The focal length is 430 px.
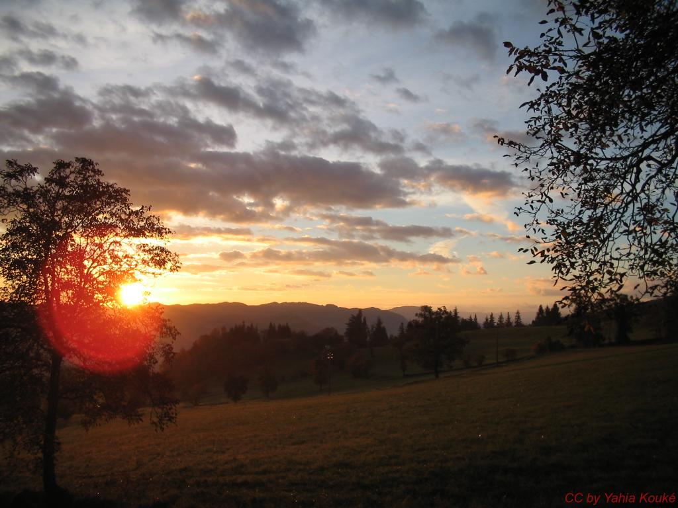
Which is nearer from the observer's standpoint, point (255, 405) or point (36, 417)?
point (36, 417)

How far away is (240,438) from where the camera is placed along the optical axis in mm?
29406

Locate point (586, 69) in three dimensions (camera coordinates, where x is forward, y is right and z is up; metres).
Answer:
(9.04, 5.21, 3.89)

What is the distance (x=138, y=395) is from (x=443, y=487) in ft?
41.2

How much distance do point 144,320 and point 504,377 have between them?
41596 mm

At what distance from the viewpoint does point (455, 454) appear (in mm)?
17891

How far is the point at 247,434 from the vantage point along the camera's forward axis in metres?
31.0

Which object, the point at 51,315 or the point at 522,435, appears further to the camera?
the point at 522,435

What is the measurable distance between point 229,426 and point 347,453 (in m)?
19.9

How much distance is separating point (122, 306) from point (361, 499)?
1150cm

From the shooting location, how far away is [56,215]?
54.9 ft

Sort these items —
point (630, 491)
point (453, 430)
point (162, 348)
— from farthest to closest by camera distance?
point (453, 430) → point (162, 348) → point (630, 491)

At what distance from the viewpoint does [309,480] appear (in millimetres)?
16703

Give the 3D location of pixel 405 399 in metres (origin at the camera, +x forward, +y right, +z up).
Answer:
(40.53, 6.26, -13.74)

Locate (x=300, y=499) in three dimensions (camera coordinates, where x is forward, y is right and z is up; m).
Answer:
(14.62, -1.29, -8.35)

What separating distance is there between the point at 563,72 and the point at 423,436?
62.2 ft

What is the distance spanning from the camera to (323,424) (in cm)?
3142

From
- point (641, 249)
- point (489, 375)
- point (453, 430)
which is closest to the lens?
point (641, 249)

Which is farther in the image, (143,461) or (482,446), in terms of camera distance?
(143,461)

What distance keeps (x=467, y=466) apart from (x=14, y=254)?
59.9 ft

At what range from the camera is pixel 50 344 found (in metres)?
15.9

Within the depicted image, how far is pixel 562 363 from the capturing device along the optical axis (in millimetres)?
55250

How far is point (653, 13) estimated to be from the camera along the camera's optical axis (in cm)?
827
